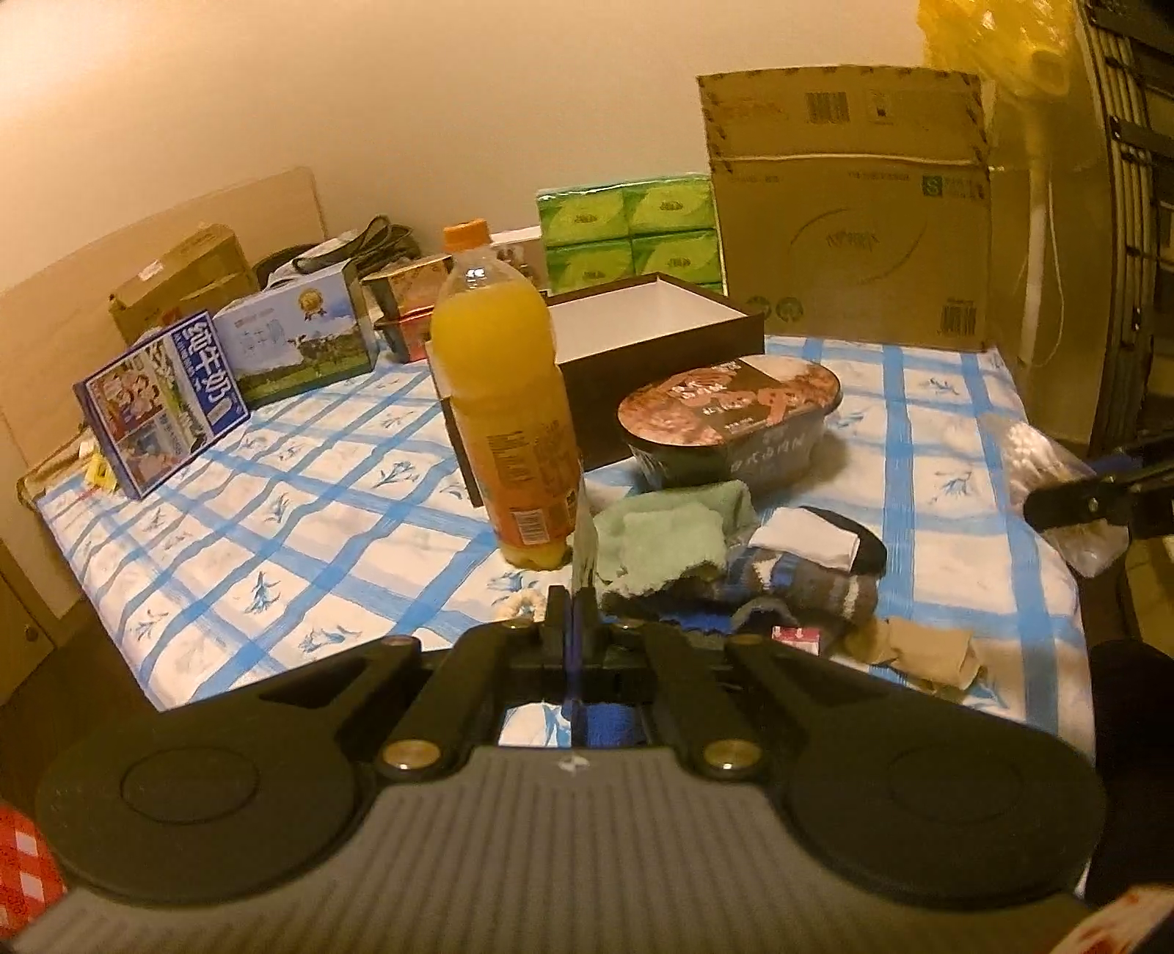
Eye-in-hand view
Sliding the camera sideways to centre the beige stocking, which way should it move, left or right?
right

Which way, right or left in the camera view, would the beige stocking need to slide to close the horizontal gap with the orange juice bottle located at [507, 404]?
left

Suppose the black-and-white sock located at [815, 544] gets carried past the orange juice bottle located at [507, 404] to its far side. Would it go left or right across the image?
left

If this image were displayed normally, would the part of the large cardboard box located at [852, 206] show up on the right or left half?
right

